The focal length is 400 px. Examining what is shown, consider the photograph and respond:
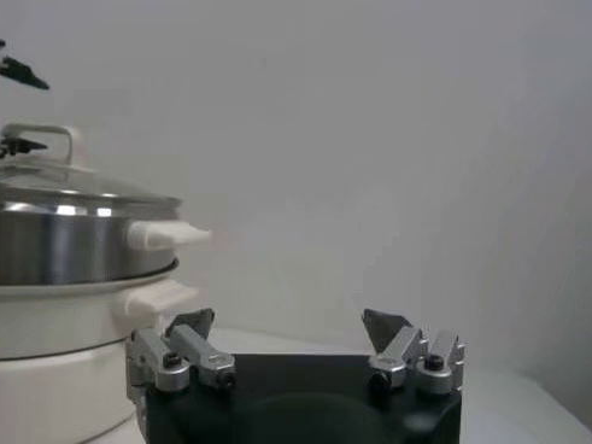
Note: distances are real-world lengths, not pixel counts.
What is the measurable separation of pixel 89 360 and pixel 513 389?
561 millimetres

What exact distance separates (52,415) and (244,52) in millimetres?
592

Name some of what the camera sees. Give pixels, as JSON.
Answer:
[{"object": "handle", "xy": [37, 129]}, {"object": "glass cover", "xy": [25, 187]}]

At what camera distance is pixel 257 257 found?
68.0 cm

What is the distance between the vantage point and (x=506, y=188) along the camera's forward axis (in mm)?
628

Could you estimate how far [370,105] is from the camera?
0.650 meters

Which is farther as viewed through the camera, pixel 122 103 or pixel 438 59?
pixel 122 103

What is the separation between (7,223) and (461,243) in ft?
1.956

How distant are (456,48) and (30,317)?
2.178ft

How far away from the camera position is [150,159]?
0.701 meters

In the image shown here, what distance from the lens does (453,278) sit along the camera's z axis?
64.2 centimetres

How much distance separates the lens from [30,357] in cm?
29.0

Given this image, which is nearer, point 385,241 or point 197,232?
point 197,232

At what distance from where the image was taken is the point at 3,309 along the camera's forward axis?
272 mm

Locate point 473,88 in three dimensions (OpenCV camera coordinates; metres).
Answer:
(0.274, -0.207, 0.630)

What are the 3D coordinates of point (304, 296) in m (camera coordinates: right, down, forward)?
(0.013, 0.126, 0.672)

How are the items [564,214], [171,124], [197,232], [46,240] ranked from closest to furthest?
[46,240] → [197,232] → [564,214] → [171,124]

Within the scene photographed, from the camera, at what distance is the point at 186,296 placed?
377 mm
